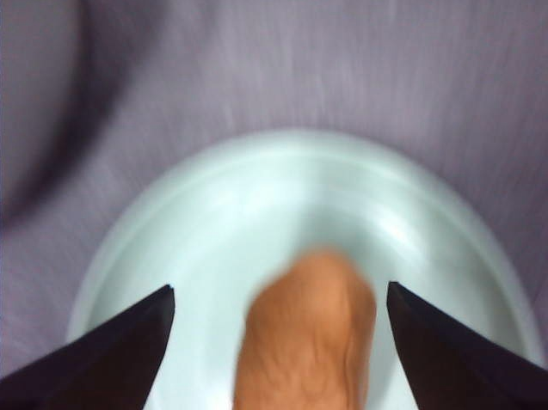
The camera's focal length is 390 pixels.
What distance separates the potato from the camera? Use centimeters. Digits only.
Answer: 13.1
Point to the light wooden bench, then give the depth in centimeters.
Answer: not visible
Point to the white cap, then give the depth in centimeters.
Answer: not found
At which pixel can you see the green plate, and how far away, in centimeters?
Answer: (170,248), 20.1 centimeters
